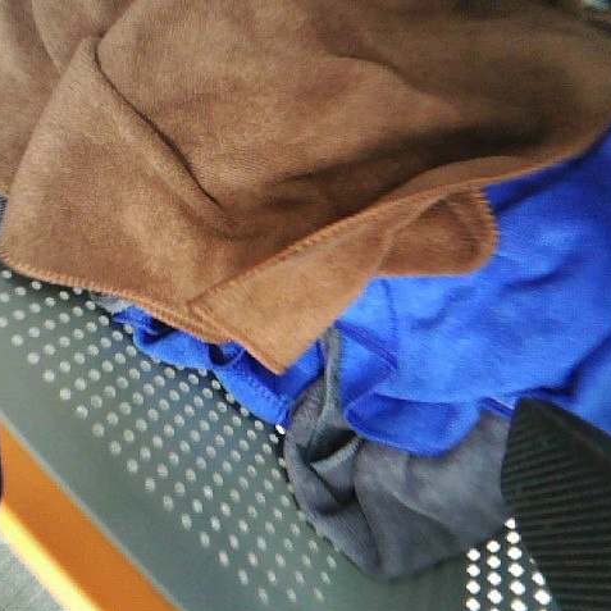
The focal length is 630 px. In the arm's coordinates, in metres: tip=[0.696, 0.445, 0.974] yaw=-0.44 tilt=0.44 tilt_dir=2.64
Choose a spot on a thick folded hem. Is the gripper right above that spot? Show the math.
Thick folded hem: pixel (383, 231)
Spot straight below the gripper: (413, 244)
Offset right in the picture ≈ -0.007 m
Offset up in the picture ≈ 0.011 m
Picture right, in the arm's axes = (cos(yaw), sin(yaw)) = (cos(-0.44), sin(-0.44)) = (0.905, -0.426)
Picture up, in the arm's axes = (-sin(yaw), cos(yaw)) = (0.426, 0.905)
Move = offset right × picture right + offset up × picture up = -0.007 × (0.905, -0.426) + 0.011 × (0.426, 0.905) = (-0.002, 0.013) m
New position = tip + move = (0.696, 0.445) + (-0.002, 0.013) = (0.694, 0.458) m
Length of the move = √((-0.002)² + 0.013²) = 0.013 m
Lined up (within 0.02 m)? 0.013 < 0.02, so yes
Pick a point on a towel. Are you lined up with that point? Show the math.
Towel: pixel (268, 140)
Spot straight below the gripper: (413, 244)
Offset right in the picture ≈ -0.055 m
Offset up in the picture ≈ 0.040 m
Picture right, in the arm's axes = (cos(yaw), sin(yaw)) = (cos(-0.44), sin(-0.44)) = (0.905, -0.426)
Picture up, in the arm's axes = (-sin(yaw), cos(yaw)) = (0.426, 0.905)
Move = offset right × picture right + offset up × picture up = -0.055 × (0.905, -0.426) + 0.040 × (0.426, 0.905) = (-0.033, 0.060) m
New position = tip + move = (0.696, 0.445) + (-0.033, 0.060) = (0.663, 0.505) m
Length of the move = √((-0.033)² + 0.060²) = 0.068 m
Lined up (within 0.02 m)? 0.068 ≥ 0.02, so no
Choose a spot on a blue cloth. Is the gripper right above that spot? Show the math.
Blue cloth: pixel (562, 282)
Spot straight below the gripper: (413, 244)
Offset right in the picture ≈ 0.056 m
Offset up in the picture ≈ -0.008 m
Picture right, in the arm's axes = (cos(yaw), sin(yaw)) = (cos(-0.44), sin(-0.44)) = (0.905, -0.426)
Picture up, in the arm's axes = (-sin(yaw), cos(yaw)) = (0.426, 0.905)
Move = offset right × picture right + offset up × picture up = 0.056 × (0.905, -0.426) + (-0.008) × (0.426, 0.905) = (0.047, -0.031) m
New position = tip + move = (0.696, 0.445) + (0.047, -0.031) = (0.743, 0.414) m
Length of the move = √(0.047² + (-0.031)²) = 0.056 m
Lined up (within 0.02 m)? 0.056 ≥ 0.02, so no
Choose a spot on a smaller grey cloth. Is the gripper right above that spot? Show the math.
Smaller grey cloth: pixel (383, 500)
Spot straight below the gripper: (413, 244)
Offset right in the picture ≈ 0.001 m
Offset up in the picture ≈ -0.119 m
Picture right, in the arm's axes = (cos(yaw), sin(yaw)) = (cos(-0.44), sin(-0.44)) = (0.905, -0.426)
Picture up, in the arm's axes = (-sin(yaw), cos(yaw)) = (0.426, 0.905)
Move = offset right × picture right + offset up × picture up = 0.001 × (0.905, -0.426) + (-0.119) × (0.426, 0.905) = (-0.050, -0.108) m
New position = tip + move = (0.696, 0.445) + (-0.050, -0.108) = (0.646, 0.337) m
Length of the move = √((-0.050)² + (-0.108)²) = 0.119 m
Lined up (within 0.02 m)? 0.119 ≥ 0.02, so no
